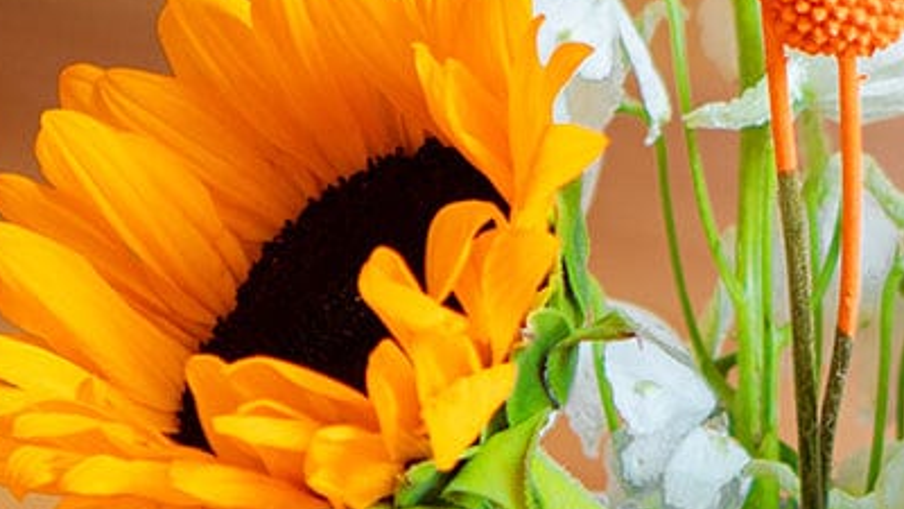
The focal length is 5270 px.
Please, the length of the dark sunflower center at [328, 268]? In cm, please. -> approx. 5.8 cm
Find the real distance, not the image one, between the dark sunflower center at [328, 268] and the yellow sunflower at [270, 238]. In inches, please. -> approx. 0.6 in
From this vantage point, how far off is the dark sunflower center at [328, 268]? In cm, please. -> approx. 77.4 cm
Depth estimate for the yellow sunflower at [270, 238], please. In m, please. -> approx. 0.783 m
